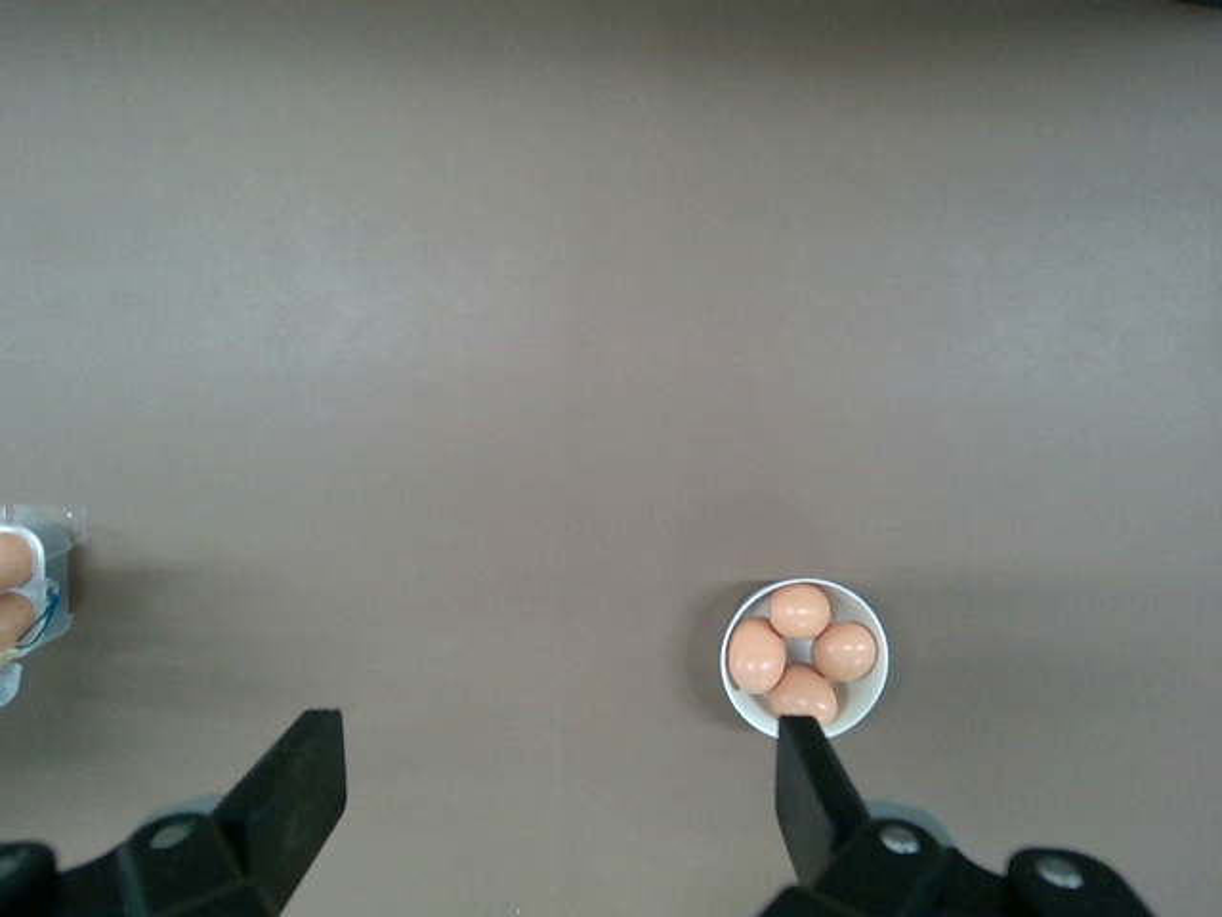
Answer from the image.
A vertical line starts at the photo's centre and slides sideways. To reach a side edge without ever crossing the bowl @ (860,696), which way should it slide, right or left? left
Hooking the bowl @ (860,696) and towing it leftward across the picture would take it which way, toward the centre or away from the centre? toward the centre
